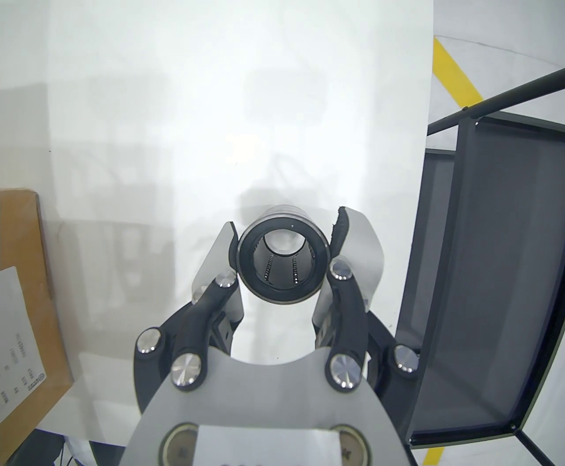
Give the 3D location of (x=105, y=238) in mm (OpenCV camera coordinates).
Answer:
(-163, 12, 196)

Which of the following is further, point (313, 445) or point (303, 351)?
point (303, 351)

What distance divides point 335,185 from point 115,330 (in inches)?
10.66

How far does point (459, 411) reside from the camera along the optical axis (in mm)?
466

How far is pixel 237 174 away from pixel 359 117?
117 millimetres

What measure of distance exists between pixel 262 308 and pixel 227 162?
14.4 cm

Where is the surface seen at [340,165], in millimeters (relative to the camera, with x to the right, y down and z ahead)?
(57, -53, 183)

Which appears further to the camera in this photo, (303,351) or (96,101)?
(303,351)

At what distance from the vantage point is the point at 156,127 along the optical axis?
6.93 inches

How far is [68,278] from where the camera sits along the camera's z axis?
0.669 ft

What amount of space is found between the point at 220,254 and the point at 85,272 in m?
0.197

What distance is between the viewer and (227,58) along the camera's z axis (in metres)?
0.166

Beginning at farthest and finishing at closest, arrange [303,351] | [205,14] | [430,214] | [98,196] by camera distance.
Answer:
1. [430,214]
2. [303,351]
3. [98,196]
4. [205,14]

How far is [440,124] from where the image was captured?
0.449 meters

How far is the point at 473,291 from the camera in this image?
0.427m

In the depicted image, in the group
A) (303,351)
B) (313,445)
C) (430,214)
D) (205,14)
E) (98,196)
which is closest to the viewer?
(313,445)

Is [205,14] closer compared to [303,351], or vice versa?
[205,14]

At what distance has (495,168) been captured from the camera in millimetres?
391

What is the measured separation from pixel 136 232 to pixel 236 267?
142mm

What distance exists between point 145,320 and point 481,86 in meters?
1.345

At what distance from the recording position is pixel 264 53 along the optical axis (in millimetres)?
165

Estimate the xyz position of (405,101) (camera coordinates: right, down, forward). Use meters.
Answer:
(0.113, -0.108, 0.173)

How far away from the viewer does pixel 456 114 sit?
1.296 ft
